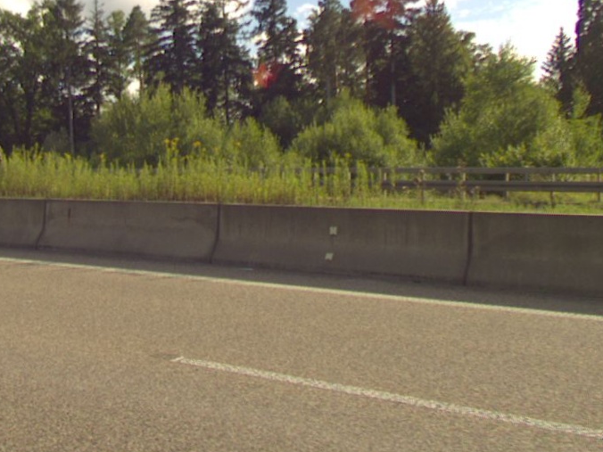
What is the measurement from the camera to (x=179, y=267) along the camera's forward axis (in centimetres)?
1210

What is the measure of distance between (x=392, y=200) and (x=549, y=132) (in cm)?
2838

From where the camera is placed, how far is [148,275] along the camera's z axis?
1118cm

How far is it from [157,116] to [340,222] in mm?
32549

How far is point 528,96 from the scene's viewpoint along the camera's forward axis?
129 ft

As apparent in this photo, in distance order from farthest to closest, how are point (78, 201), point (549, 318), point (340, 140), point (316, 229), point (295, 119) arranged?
point (295, 119) > point (340, 140) > point (78, 201) > point (316, 229) > point (549, 318)

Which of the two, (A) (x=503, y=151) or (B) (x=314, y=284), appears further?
(A) (x=503, y=151)

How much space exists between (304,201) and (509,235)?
2.87m

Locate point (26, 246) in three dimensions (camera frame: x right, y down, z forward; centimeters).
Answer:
(-448, 36, 1410)

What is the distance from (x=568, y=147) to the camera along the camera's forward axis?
39.8m

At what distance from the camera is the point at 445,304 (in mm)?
9380

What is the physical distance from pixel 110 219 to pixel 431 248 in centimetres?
505

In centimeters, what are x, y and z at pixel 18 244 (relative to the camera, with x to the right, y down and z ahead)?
(-465, 33, 1422)

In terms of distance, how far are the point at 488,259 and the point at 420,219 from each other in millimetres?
885

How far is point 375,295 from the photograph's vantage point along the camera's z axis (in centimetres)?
984

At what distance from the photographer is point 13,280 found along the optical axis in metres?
10.8

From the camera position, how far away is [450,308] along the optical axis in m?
9.31

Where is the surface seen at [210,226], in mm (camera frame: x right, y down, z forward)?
(-1269, 21, 12483)

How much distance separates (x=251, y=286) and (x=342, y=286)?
104 cm

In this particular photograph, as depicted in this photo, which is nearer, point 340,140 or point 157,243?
point 157,243

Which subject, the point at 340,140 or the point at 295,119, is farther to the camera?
the point at 295,119

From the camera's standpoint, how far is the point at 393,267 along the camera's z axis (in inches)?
432

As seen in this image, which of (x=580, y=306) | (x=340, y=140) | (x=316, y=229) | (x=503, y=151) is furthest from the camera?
(x=340, y=140)
